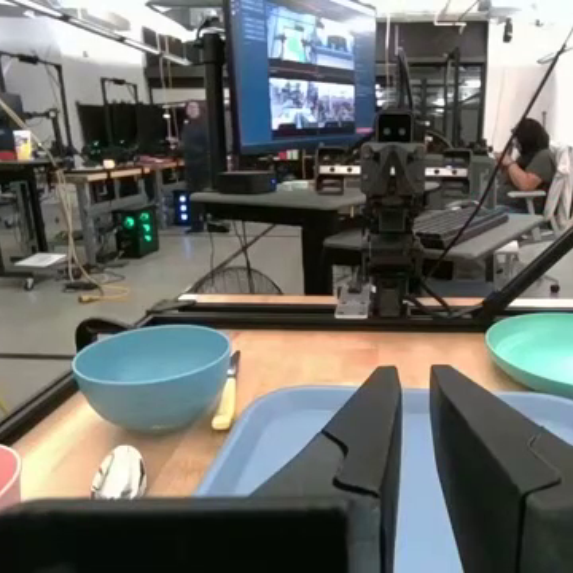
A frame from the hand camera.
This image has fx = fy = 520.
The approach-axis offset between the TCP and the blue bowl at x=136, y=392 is 0.303 m.
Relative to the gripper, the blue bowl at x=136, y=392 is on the left.
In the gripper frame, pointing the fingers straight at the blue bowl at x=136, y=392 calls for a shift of 0.212 m to the left and 0.185 m down.
